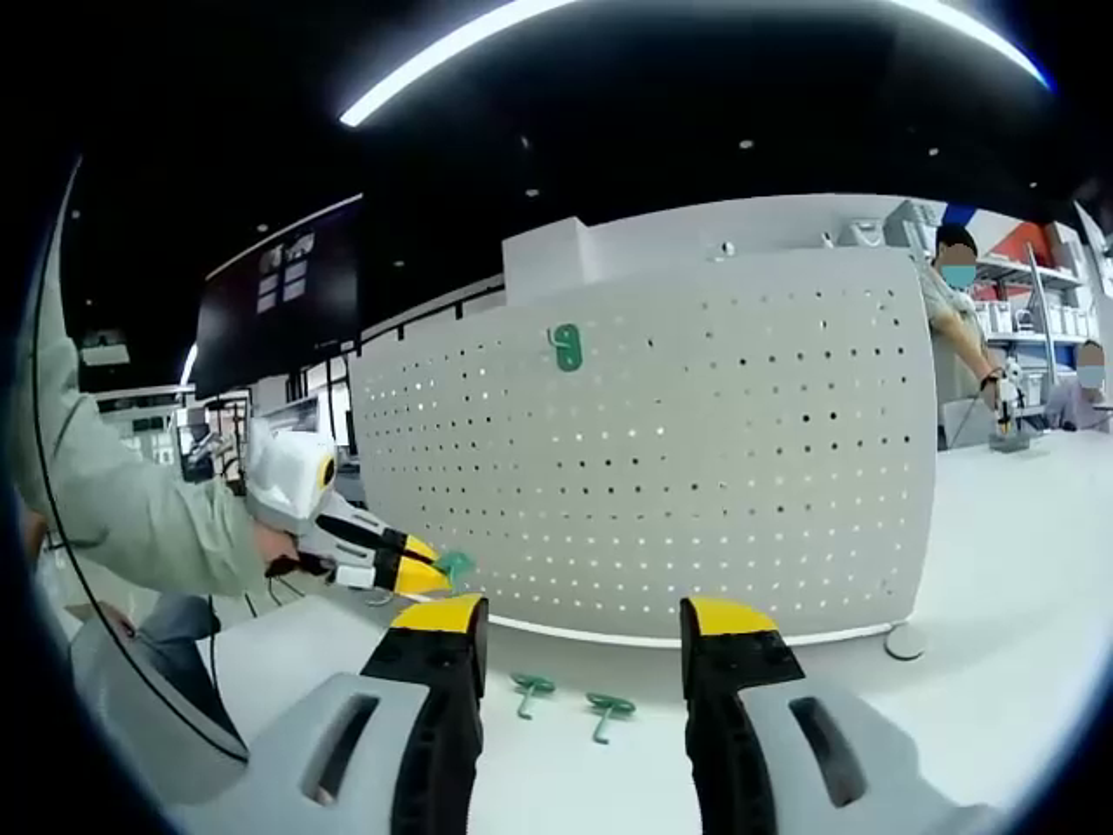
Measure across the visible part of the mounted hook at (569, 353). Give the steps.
Actual span ~ 4.5 cm
Opposite edges: (560, 324), (575, 369)
Apparent span = sqrt((575 - 560)**2 + (369 - 324)**2) = 47 px
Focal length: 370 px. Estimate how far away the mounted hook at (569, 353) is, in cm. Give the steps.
Depth = focal length * actual span / apparent span = 370 * 4.5 / 47 = 35.4 cm
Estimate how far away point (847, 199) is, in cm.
187.9
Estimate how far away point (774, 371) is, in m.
0.271
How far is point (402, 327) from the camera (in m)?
4.353
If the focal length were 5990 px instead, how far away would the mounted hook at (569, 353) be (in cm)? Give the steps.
Depth = focal length * actual span / apparent span = 5990 * 4.5 / 47 = 573.5 cm
